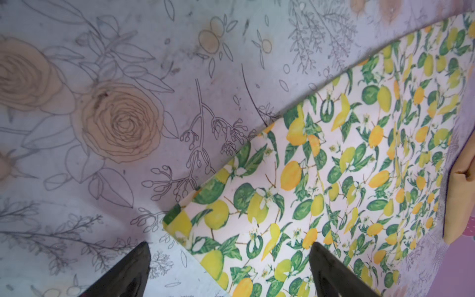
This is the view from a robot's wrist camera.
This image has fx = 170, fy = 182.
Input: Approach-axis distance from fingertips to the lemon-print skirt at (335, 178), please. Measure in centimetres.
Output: I'd say 8.2 centimetres.
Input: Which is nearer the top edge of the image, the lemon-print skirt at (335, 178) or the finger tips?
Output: The lemon-print skirt at (335, 178) is closer to the top edge than the finger tips.
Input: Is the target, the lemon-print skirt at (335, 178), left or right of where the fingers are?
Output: My answer: right.
